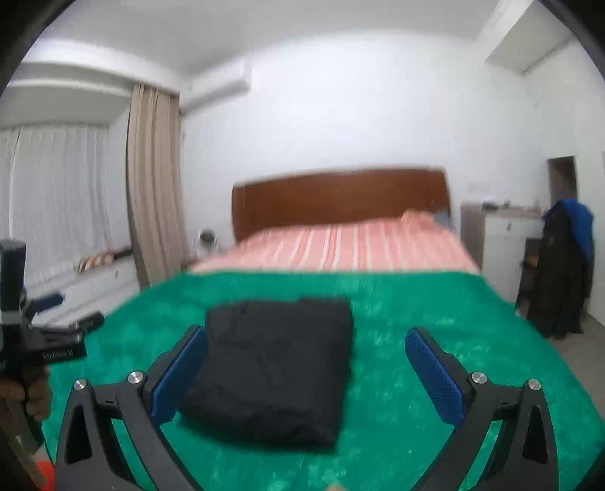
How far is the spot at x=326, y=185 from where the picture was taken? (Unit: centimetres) 175.3 cm
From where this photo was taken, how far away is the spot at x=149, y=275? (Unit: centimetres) 189.3 cm
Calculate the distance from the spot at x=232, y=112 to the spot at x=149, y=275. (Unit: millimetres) 1793 mm
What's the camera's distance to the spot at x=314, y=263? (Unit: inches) 51.4 in
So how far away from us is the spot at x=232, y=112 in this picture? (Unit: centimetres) 188.6 cm
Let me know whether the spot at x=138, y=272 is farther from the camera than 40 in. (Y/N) Y
